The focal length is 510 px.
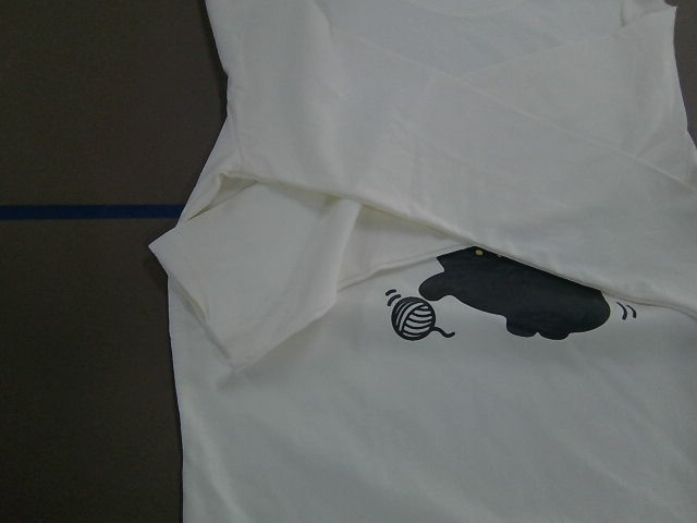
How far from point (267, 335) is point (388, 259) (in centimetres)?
10.1

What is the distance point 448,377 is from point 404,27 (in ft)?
0.96

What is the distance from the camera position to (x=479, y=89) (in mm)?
428

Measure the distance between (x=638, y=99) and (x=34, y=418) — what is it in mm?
540

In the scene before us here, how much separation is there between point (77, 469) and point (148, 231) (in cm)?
14.9

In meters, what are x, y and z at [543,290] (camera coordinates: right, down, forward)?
(0.148, 0.020, 0.384)

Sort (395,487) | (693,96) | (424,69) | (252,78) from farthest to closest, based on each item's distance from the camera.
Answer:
(693,96) → (424,69) → (252,78) → (395,487)

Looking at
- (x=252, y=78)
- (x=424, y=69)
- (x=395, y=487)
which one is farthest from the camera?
(x=424, y=69)

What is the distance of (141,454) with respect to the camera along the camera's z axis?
0.985ft

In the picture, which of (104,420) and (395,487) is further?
(395,487)

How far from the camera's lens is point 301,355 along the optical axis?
0.33 metres

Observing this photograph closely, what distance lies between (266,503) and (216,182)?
211 millimetres

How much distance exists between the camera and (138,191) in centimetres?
34.4

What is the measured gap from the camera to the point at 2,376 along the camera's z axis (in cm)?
29.6

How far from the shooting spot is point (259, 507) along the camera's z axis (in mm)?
305

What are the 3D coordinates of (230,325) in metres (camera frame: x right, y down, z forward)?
(-0.077, 0.039, 0.329)

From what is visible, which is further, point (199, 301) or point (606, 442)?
point (606, 442)

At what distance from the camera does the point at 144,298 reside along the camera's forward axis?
1.068 ft

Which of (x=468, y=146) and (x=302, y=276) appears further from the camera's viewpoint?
(x=468, y=146)

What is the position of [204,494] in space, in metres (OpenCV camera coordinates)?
(-0.086, 0.136, 0.301)

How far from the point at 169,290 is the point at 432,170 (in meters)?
0.21

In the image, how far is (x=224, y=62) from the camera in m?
0.38

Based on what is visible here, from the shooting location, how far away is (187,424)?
0.31m
